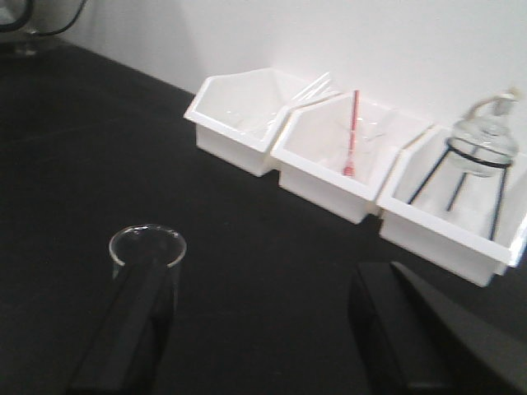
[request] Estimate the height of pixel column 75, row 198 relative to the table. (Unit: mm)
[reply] 0 mm.
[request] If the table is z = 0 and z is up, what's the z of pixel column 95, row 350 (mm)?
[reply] 228 mm.
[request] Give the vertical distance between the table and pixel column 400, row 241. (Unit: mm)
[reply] 20 mm.
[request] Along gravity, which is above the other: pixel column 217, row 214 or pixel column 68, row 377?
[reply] Pixel column 68, row 377.
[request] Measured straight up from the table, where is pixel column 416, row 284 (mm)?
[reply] 239 mm.
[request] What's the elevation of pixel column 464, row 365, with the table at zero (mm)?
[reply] 244 mm.
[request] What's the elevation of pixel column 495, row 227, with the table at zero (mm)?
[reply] 61 mm.
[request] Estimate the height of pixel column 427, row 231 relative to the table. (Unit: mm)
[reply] 57 mm.
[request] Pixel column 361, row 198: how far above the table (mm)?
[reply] 57 mm.
